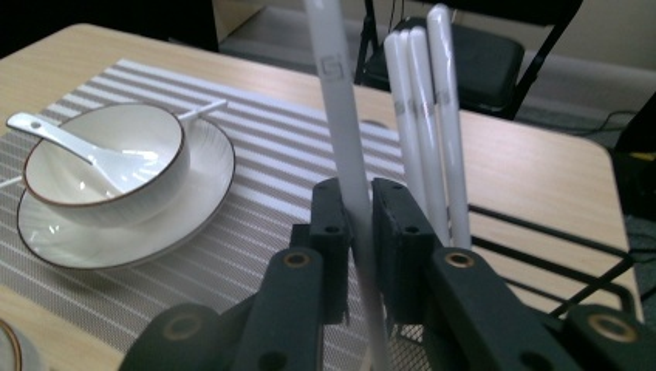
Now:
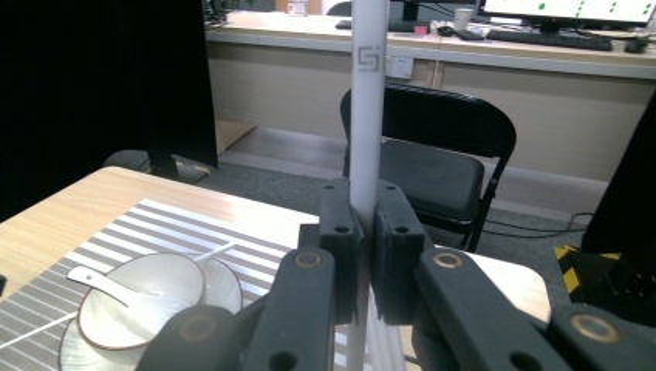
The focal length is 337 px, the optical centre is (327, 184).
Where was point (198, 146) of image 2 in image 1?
[196, 26]
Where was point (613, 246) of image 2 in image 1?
[650, 146]
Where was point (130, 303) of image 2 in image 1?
[95, 161]
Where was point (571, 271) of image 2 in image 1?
hidden
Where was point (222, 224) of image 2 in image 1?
[213, 87]
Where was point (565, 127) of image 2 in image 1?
[633, 1]
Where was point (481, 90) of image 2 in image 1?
out of view
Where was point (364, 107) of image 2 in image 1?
moved
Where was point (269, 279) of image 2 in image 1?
[270, 145]
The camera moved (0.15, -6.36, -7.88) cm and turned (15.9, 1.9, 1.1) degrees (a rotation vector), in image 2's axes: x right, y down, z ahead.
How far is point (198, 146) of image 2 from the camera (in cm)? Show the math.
In image 1: (196, 26)
Lens distortion: small
Without the rotation = (196, 26) rotated by (-15.9, -1.9, -1.1) degrees = (192, 130)
Parallax in y = 130 - 146 = -16 px
Pixels from centre = 130 - 184 = -54 px
Depth = (focal length * move down - pixels from centre * move ahead) / parallax = (337 * (-6.36) - (-54) * (-7.88)) / (-16) = (-2143.32 - 425.52) / (-16) = -2568.84 / (-16) = 160.6 cm
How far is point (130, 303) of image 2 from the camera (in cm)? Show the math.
In image 1: (95, 161)
Lens distortion: small
Without the rotation = (95, 161) rotated by (-15.9, -1.9, -1.1) degrees = (73, 261)
Parallax in x = 73 - 130 = -57 px
Pixels from centre = 73 - 327 = -254 px
Depth = (focal length * move right - pixels from centre * move ahead) / parallax = (337 * 0.15 - (-254) * (-7.88)) / (-57) = (50.55 - 2001.52) / (-57) = -1950.97 / (-57) = 34.2 cm
